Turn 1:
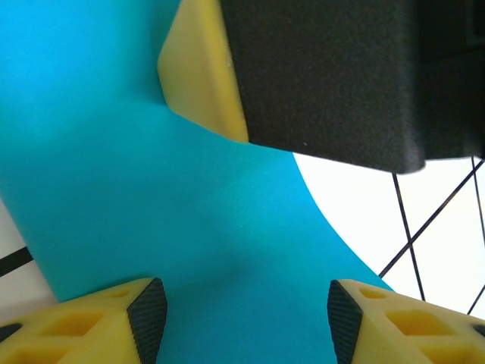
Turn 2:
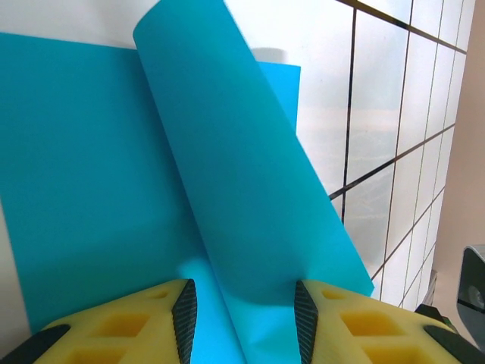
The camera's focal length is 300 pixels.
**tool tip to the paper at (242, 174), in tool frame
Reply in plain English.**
0.1 centimetres left, 3.9 centimetres up and 0.4 centimetres forward in the hand's frame.

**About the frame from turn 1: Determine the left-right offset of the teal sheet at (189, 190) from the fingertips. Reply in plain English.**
1.8 centimetres left or so.

